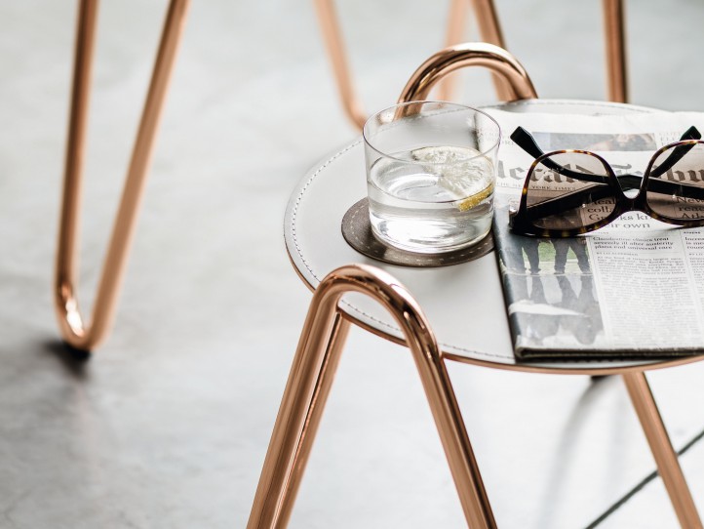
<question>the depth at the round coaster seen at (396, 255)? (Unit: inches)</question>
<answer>38.2 in</answer>
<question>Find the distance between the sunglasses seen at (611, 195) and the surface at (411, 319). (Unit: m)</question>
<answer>0.178 m</answer>
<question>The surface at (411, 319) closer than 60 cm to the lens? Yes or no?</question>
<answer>No</answer>
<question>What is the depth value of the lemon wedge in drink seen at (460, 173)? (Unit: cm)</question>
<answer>97.1 cm</answer>
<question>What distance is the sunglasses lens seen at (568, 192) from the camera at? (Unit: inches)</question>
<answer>38.7 in</answer>
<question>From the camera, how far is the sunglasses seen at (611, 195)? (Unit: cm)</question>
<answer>98.5 cm</answer>
